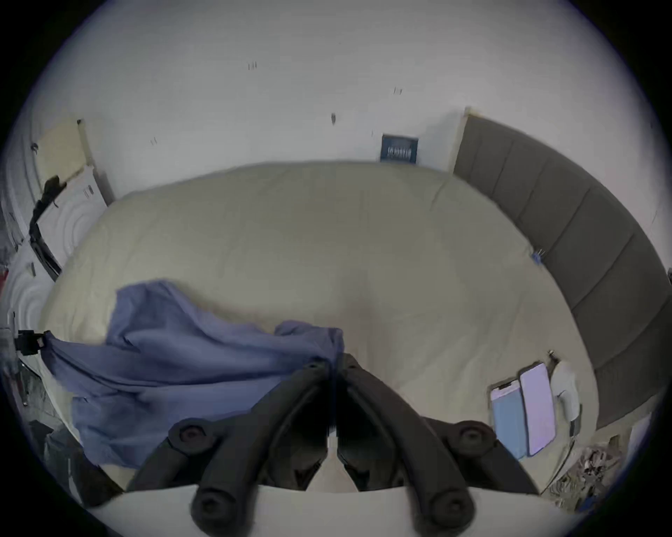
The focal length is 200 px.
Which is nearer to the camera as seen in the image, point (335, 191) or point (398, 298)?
point (398, 298)

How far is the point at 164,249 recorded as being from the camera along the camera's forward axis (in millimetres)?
406

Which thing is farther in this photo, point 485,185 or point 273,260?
point 485,185

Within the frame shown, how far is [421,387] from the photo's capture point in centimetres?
22.1

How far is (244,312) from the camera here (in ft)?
0.975

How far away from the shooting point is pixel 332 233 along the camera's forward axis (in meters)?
0.429

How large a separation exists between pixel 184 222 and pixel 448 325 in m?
0.726

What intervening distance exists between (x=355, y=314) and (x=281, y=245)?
21.4 centimetres

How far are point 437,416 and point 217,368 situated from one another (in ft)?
0.908

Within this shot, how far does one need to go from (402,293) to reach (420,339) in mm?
84

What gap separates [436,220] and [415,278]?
21.8cm

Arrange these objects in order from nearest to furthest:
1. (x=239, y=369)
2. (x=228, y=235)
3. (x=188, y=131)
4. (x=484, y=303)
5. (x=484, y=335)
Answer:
(x=239, y=369), (x=484, y=335), (x=484, y=303), (x=228, y=235), (x=188, y=131)

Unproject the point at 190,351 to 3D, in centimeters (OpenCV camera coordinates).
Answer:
(-16.9, 9.6, 17.7)

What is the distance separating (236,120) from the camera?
0.648 metres

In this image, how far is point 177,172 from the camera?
2.519 ft

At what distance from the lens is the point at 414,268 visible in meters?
0.355

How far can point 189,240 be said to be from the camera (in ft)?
1.400

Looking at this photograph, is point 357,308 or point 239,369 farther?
point 357,308

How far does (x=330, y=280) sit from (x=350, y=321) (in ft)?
0.272

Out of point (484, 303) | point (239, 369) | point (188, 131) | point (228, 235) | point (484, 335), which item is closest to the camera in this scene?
point (239, 369)

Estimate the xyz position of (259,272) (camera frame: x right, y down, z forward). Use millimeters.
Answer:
(-144, 6, 355)

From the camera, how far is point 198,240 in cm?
42.3

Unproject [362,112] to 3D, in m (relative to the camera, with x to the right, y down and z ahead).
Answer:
(0.113, -0.666, 0.673)
